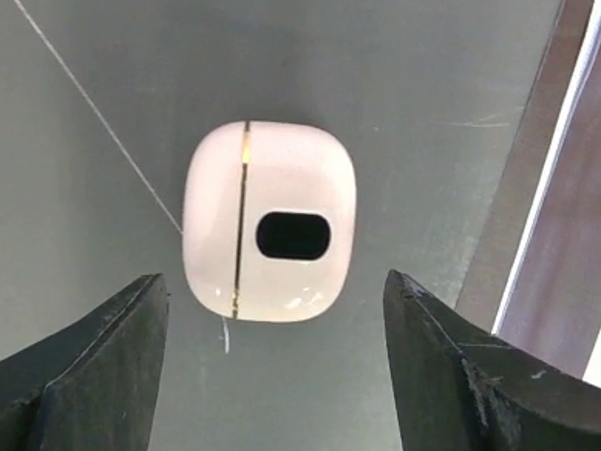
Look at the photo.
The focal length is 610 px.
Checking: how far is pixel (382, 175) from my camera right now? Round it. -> I'd say 17 centimeters.
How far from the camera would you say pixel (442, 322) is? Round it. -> Depth: 11 centimeters.
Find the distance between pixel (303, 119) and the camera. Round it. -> Its depth is about 17 centimeters.
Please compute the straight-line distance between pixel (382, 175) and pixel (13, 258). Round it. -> approx 11 centimeters
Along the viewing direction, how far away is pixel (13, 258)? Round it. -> The depth is 17 centimeters.
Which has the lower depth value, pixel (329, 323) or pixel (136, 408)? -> It looks like pixel (136, 408) is nearer.
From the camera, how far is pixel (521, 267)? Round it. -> It's 18 centimeters away.
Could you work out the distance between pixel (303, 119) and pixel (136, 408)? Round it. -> Just about 9 centimeters.
